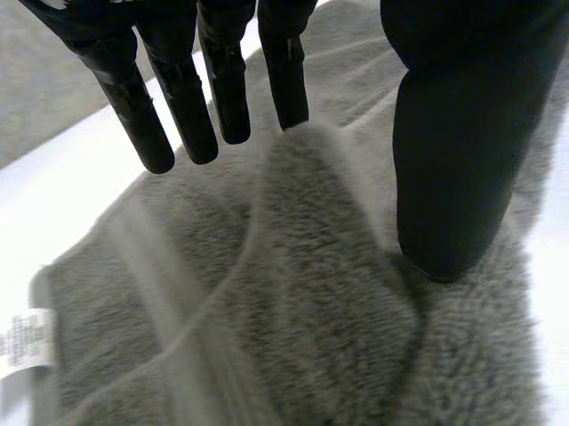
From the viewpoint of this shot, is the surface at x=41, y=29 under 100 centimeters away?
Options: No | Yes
Yes
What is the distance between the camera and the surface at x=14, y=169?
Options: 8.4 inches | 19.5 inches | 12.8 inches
19.5 inches
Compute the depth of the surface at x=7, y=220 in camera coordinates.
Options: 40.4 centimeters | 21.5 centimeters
40.4 centimeters
